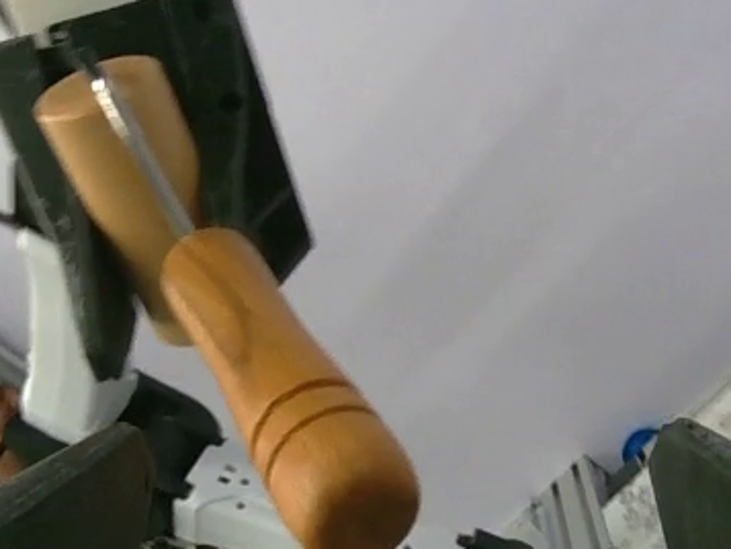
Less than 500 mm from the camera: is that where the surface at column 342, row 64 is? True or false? false
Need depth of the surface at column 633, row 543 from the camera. 711 mm
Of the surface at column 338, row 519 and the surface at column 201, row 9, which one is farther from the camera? the surface at column 201, row 9
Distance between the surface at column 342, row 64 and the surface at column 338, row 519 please 676 mm
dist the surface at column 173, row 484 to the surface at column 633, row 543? 380 mm
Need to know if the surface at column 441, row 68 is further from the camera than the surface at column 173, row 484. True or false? true
